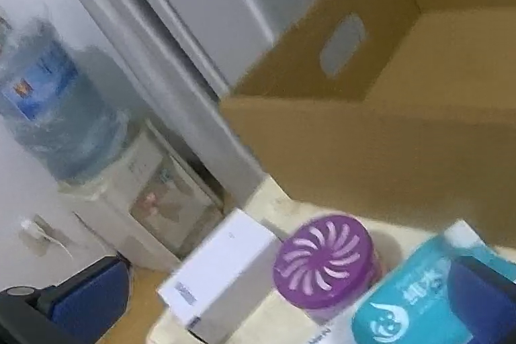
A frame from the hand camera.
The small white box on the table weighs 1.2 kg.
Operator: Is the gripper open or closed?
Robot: Open
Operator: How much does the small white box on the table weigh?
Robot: 1.2 kg
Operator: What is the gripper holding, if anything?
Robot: Nothing
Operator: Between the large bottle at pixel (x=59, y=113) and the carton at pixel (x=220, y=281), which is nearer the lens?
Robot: carton
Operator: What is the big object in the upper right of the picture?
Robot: An open cardboard box
